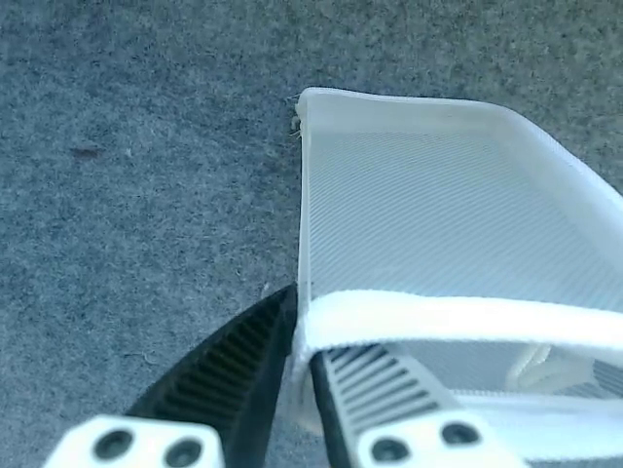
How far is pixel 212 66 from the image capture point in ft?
0.922

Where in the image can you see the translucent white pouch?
(438, 215)

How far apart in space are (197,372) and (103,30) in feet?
0.873

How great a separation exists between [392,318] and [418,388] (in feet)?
0.063

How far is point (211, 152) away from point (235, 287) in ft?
0.289

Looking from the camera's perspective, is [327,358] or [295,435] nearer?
[327,358]

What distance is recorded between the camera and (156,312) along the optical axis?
0.287 m

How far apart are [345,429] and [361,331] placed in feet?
0.091

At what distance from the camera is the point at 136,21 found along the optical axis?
281 millimetres

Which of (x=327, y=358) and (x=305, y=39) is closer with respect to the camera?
(x=327, y=358)

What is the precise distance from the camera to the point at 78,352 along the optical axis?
28.9 cm

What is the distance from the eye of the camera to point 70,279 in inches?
11.31

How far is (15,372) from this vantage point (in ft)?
0.952

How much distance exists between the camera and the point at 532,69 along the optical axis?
27.7 cm

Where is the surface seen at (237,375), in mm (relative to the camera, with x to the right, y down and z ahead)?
(-16, 32, 99)

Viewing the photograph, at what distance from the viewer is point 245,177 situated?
28.3cm

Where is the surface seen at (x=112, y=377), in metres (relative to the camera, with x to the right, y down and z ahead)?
(-0.129, 0.094, 0.289)
